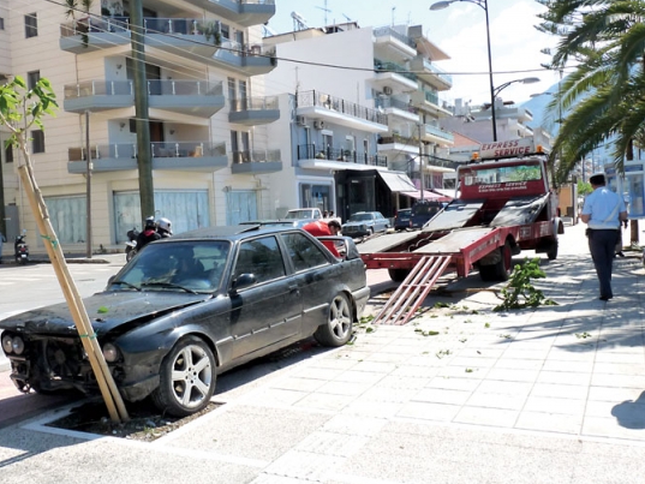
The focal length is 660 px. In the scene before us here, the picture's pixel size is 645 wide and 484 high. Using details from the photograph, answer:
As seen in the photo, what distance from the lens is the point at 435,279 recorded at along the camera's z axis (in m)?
9.83

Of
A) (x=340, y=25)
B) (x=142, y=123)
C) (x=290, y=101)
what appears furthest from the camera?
(x=340, y=25)

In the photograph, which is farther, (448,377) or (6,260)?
(6,260)

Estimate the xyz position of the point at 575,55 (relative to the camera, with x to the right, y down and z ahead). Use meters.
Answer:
(6.49, -4.76, 16.93)

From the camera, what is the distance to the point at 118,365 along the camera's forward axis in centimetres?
491

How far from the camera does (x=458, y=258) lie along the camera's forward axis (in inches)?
401

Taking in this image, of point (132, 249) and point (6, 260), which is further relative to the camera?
point (6, 260)

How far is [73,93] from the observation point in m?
30.3

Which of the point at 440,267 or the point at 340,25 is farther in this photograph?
the point at 340,25

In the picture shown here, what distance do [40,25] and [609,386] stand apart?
33.7m

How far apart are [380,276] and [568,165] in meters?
5.12

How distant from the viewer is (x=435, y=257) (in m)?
10.4

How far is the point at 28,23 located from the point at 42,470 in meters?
33.9

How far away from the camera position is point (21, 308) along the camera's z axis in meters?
12.9

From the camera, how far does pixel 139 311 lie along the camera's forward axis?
5200 millimetres

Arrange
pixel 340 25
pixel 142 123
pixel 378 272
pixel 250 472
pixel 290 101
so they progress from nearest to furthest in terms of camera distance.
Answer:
pixel 250 472 < pixel 378 272 < pixel 142 123 < pixel 290 101 < pixel 340 25

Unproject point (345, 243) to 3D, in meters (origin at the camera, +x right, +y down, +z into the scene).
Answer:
(0.30, 0.02, 8.61)

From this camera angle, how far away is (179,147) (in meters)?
31.2

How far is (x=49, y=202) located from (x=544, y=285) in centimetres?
2770

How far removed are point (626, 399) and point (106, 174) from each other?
29342mm

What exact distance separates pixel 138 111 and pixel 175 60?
6.00 meters

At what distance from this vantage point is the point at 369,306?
35.2ft

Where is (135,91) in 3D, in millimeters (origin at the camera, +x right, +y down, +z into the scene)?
(-8143, -6524, 28607)
